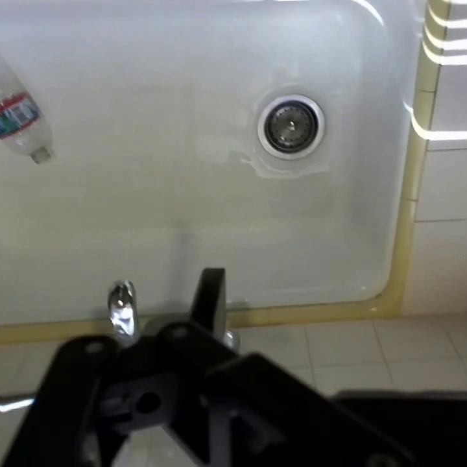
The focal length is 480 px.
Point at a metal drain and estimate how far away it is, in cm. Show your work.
Pixel: (290, 124)
Opposite edges: (259, 127), (323, 127)
Span in the image = 323 − 259 = 64 px
Physical span ≈ 10.2 cm
Distance from the camera = focal length × physical span ÷ span in the image = 480 × 10.2 ÷ 64 = 76.5 cm
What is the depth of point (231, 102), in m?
0.727
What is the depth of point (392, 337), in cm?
73.6
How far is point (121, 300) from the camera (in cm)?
48.7
